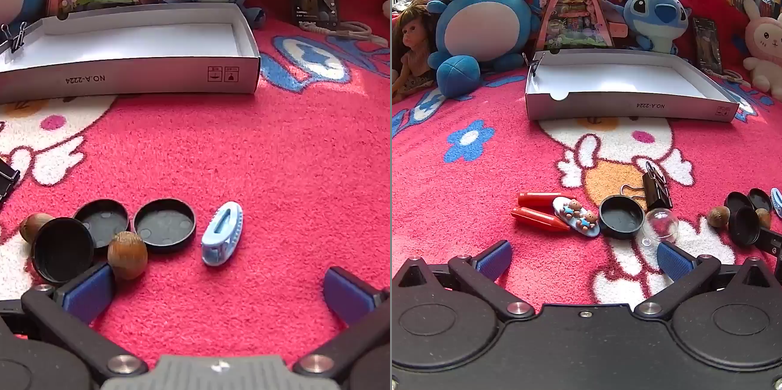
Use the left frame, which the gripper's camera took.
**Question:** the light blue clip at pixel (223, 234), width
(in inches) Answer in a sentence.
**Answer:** A grasp on the light blue clip at pixel (223, 234) requires a jaw opening of about 0.7 in.

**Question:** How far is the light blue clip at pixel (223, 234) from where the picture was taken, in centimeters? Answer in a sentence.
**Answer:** The z-distance from the camera to the light blue clip at pixel (223, 234) is 15.8 cm.

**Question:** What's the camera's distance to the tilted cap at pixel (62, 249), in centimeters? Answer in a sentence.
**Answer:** The range from the camera to the tilted cap at pixel (62, 249) is 14.8 cm.

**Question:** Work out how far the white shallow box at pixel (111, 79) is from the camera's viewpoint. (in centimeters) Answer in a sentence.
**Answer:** Seen from the camera, the white shallow box at pixel (111, 79) lies at a depth of 26.3 cm.

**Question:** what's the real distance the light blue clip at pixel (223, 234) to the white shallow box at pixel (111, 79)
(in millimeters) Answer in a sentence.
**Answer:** The segment joining the light blue clip at pixel (223, 234) and the white shallow box at pixel (111, 79) has a length of 184 mm.

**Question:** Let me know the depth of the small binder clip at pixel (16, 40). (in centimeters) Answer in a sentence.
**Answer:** The small binder clip at pixel (16, 40) appears at a camera distance of 33.9 cm.

